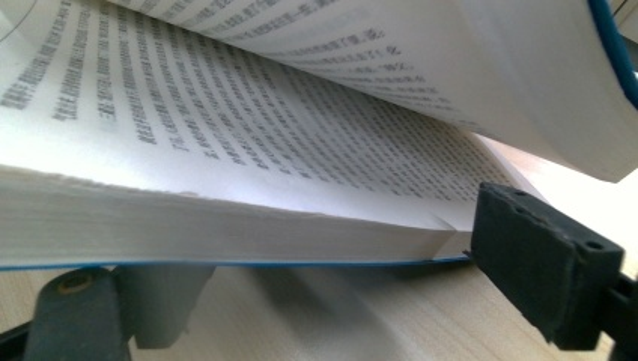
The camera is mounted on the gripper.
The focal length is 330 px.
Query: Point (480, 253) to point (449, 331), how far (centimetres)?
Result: about 7cm
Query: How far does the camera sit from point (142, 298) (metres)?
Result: about 0.07m
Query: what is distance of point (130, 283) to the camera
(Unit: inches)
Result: about 3in
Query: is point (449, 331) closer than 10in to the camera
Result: yes
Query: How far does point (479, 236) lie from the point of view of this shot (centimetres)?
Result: about 9cm
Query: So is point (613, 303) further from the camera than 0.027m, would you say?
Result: yes
